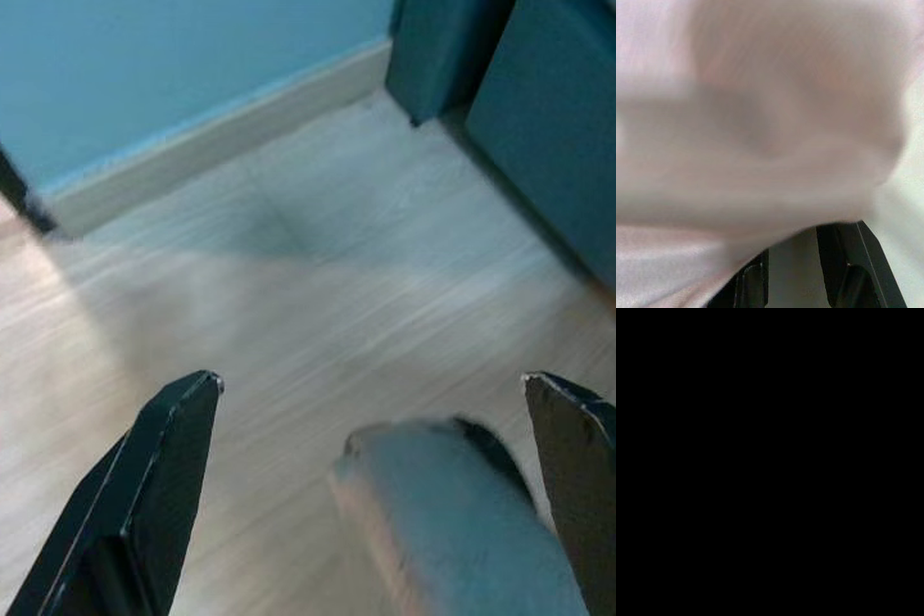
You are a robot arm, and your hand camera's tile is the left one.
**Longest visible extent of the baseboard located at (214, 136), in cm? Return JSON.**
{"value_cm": 42.6}

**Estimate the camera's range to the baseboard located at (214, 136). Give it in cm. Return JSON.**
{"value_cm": 58.6}

